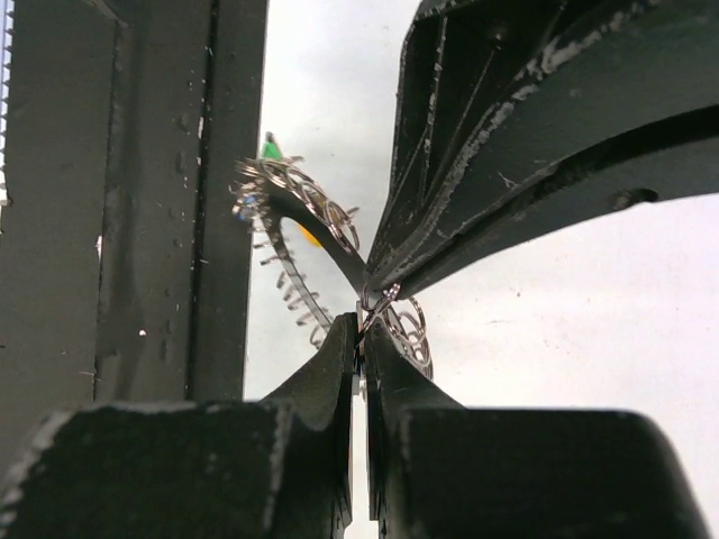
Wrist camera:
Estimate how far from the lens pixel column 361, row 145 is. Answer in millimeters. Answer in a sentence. Relative to the camera, pixel column 361, row 145 sits at a depth of 361 mm.
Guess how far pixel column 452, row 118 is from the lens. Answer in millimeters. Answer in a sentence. Relative to the camera, pixel column 452, row 118 sits at a depth of 107 mm.
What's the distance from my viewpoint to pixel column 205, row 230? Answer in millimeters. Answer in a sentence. The camera is separated from pixel column 205, row 230 by 327 mm.
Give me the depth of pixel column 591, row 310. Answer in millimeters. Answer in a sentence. The distance from the camera to pixel column 591, row 310 comes out to 444 mm.
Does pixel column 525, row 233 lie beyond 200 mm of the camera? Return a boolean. False
